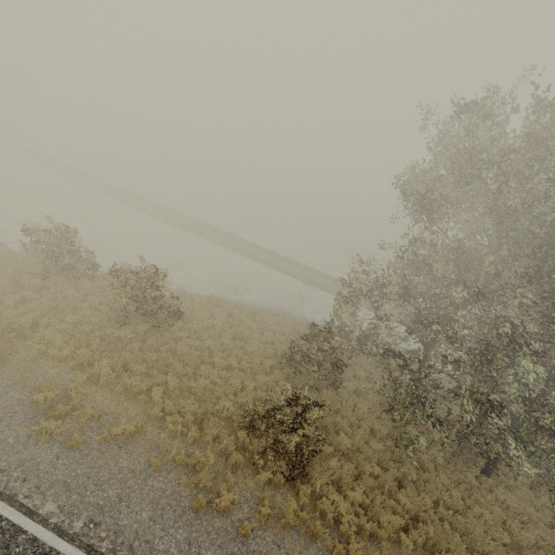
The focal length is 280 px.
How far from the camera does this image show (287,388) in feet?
29.9

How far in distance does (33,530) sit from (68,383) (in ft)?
13.7

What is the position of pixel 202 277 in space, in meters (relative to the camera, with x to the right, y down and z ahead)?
(-6.15, 0.04, 22.77)

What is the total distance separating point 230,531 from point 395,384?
737 centimetres

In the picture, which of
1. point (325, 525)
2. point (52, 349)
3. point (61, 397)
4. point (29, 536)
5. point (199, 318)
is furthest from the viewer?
point (199, 318)

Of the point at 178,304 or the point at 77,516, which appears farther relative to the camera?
the point at 178,304

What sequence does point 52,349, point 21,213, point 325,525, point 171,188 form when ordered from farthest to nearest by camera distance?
1. point 171,188
2. point 21,213
3. point 52,349
4. point 325,525

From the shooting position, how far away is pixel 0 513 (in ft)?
18.8

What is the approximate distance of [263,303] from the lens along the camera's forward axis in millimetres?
21969

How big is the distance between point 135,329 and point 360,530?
1128 centimetres

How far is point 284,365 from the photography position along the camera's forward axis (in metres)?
14.0

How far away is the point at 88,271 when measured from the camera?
1691 cm

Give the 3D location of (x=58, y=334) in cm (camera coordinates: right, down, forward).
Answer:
(-850, 221, 1077)

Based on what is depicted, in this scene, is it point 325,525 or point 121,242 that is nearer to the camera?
point 325,525

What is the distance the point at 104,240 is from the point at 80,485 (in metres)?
20.5

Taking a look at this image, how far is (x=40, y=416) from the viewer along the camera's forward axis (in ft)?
26.0

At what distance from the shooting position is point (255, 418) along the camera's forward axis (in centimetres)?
966

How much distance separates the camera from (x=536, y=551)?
31.5ft

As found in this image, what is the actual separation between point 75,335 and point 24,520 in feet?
22.6

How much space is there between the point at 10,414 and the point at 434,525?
1300cm

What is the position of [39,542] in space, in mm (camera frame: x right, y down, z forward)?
(-4762, 5299, 5551)

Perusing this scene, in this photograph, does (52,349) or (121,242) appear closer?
(52,349)

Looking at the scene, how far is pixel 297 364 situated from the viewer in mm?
14508
